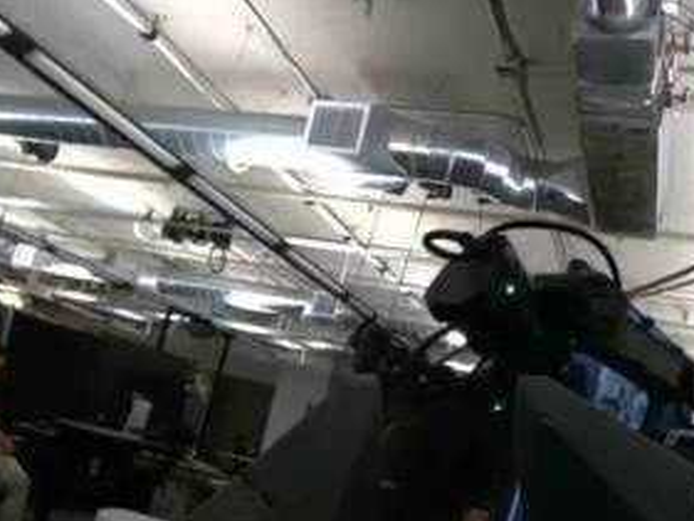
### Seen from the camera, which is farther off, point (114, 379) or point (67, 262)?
point (67, 262)

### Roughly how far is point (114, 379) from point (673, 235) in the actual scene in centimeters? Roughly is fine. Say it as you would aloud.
three hundred twenty-six centimetres

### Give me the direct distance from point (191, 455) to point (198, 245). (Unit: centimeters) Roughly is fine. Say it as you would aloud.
one hundred forty-five centimetres

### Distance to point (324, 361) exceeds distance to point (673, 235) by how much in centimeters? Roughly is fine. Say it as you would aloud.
one hundred two centimetres

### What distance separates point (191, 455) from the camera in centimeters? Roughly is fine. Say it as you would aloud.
four hundred eighty-seven centimetres

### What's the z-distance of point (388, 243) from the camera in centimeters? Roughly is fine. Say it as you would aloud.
five hundred forty-eight centimetres

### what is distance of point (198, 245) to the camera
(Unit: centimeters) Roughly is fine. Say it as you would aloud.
five hundred fifty-four centimetres

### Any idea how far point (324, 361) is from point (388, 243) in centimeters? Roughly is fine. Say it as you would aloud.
ninety-two centimetres

